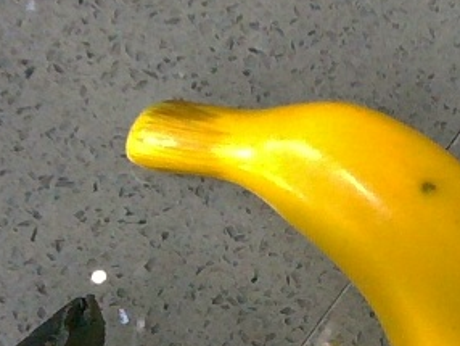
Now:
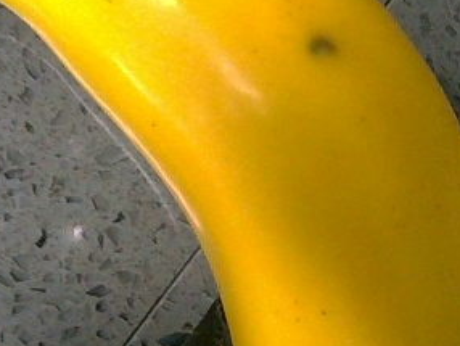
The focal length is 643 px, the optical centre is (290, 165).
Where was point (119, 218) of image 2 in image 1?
[299, 266]
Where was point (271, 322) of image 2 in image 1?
[408, 311]
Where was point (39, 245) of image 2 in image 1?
[253, 281]
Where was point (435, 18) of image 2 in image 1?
out of view
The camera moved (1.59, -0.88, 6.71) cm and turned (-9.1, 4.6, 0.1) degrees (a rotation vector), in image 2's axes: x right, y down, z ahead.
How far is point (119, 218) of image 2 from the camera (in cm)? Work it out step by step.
Same point in image 1: (299, 266)
Lens distortion: small
Without the rotation = (299, 266) rotated by (9.1, -4.6, -0.1) degrees = (247, 163)
Disparity in x = 247 - 119 = 128 px
Pixels from centre = 247 - 290 = -43 px
Depth = (focal length * move right - pixels from centre * move ahead) / disparity = (643 * 1.59 - (-43) * 6.71) / 128 = (1022.37 - (-288.53)) / 128 = 1310.9 / 128 = 10.2 cm
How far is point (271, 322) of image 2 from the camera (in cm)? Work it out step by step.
Same point in image 1: (408, 311)
Lens distortion: small
Without the rotation = (408, 311) rotated by (9.1, -4.6, -0.1) degrees = (353, 205)
Disparity in y = 205 - 322 = -117 px
Pixels from centre = 205 - 165 = 40 px
Depth = (focal length * move down - pixels from centre * move ahead) / disparity = (643 * (-0.88) - 40 * 6.71) / (-117) = (-565.84 - 268.4) / (-117) = -834.24 / (-117) = 7.1 cm
